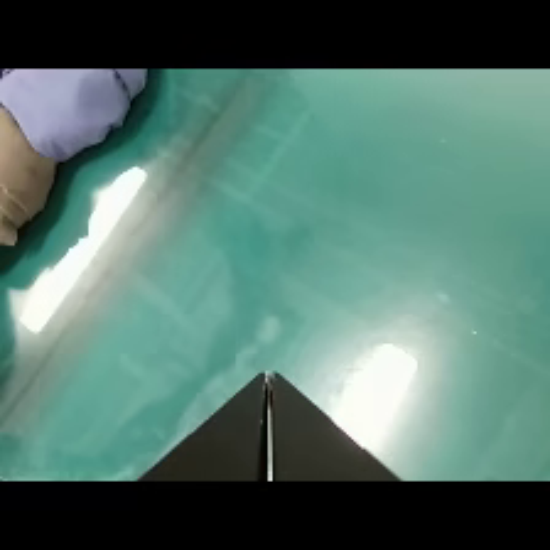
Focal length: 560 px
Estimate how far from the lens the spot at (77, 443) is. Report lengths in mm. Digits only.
542
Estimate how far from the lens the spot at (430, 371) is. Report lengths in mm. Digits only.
419
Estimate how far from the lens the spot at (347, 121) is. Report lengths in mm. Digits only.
510
